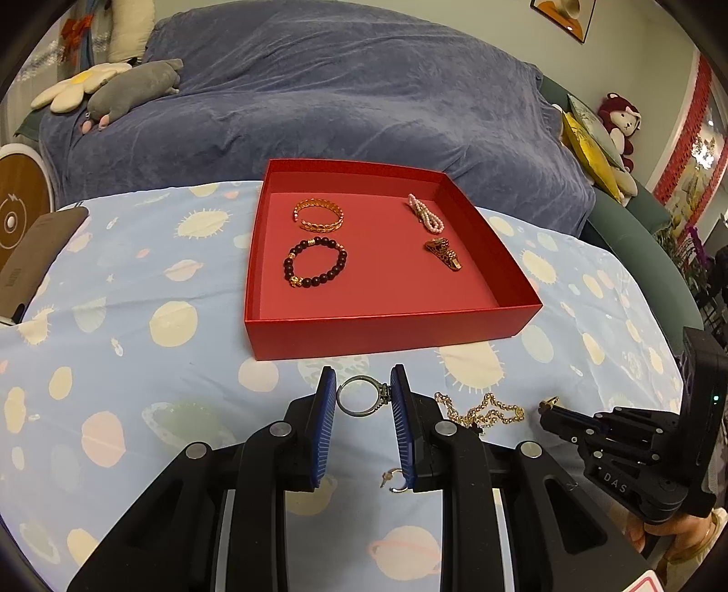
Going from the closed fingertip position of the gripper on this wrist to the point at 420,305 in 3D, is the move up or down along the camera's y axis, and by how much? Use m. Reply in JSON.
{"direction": "up", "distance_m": 0.035}

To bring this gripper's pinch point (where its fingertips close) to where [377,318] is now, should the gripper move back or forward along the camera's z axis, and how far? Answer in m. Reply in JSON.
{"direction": "forward", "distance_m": 0.047}

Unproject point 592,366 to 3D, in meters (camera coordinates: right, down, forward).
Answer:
(0.272, 0.073, 0.252)

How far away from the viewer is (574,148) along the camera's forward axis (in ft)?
3.132

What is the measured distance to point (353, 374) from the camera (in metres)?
0.201

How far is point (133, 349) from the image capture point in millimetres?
168

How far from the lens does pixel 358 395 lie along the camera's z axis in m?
0.192

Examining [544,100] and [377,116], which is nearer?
[377,116]

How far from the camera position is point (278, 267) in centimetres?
25.2

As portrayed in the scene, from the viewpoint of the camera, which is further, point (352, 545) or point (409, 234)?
point (409, 234)

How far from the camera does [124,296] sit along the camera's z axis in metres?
0.190

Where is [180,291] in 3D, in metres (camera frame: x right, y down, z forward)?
(-0.163, -0.013, 0.211)

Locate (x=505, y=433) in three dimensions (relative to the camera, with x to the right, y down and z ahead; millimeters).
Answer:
(113, 102, 190)

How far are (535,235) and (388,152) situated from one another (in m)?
0.479

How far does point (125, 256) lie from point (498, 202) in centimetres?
97.5

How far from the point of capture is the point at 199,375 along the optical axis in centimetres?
17.3

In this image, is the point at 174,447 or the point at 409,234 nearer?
the point at 174,447

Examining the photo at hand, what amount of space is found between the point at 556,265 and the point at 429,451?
0.426 metres

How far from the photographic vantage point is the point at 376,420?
0.183 metres

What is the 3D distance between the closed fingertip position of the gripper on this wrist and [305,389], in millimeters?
74

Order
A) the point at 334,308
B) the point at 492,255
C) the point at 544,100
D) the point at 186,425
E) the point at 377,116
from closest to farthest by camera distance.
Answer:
the point at 186,425 → the point at 334,308 → the point at 492,255 → the point at 377,116 → the point at 544,100

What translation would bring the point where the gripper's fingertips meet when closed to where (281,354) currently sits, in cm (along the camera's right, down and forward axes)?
(-5.8, -0.1, 5.9)

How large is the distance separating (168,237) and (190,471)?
281 millimetres

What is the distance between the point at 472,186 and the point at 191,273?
830 millimetres

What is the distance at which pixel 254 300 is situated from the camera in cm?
19.4

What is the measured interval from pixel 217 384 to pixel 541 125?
1.585 m

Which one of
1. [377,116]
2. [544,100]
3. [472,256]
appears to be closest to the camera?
[472,256]
